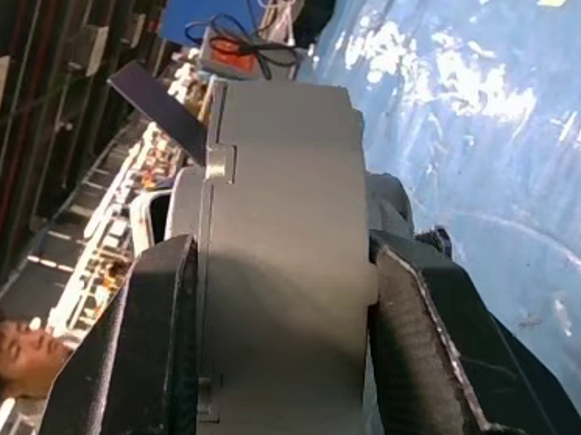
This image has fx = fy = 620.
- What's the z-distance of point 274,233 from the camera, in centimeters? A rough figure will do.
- about 9 cm
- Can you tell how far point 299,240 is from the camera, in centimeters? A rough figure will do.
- about 9 cm
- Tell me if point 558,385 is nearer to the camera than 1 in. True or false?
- false
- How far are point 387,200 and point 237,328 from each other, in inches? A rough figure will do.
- about 2 in
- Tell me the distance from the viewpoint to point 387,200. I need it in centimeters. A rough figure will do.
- about 13 cm
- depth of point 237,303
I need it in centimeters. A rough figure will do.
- about 9 cm
